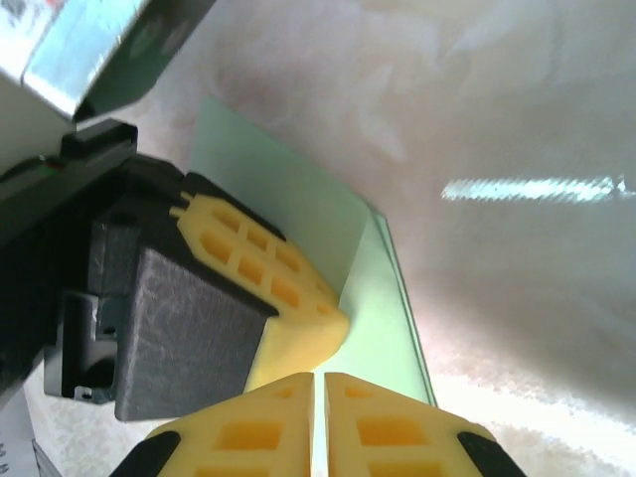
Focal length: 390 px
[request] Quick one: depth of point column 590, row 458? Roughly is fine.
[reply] 9 cm
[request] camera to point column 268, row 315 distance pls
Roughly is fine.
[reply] 10 cm
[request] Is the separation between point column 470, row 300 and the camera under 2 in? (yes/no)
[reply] no
